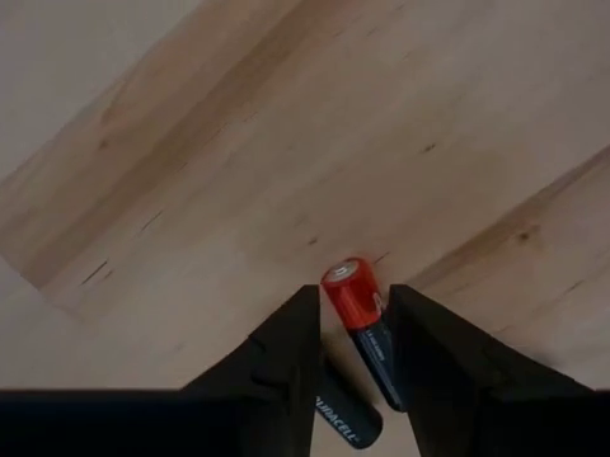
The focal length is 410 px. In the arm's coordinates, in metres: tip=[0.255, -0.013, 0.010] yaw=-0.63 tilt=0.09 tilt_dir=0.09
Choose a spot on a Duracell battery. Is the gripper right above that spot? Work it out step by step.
Duracell battery: at (355, 334)
Where the gripper would land: (348, 296)
Error right in the image ≈ 0.002 m
Error up in the image ≈ -0.011 m
Image right, in the arm's axes = (cos(yaw), sin(yaw)) = (cos(-0.63), sin(-0.63)) = (0.808, -0.589)
Image up, in the arm's axes = (-sin(yaw), cos(yaw)) = (0.589, 0.808)
Move = error right * image right + error up * image up = 0.002 * (0.808, -0.589) + (-0.011) * (0.589, 0.808) = (-0.005, -0.010) m
Target = tip + move = (0.255, -0.013) + (-0.005, -0.010) = (0.250, -0.023) m
Distance to move = sqrt((-0.005)^2 + (-0.010)^2) = 0.011 m
Lined up (within 0.02 m)? 0.011 < 0.02, so yes
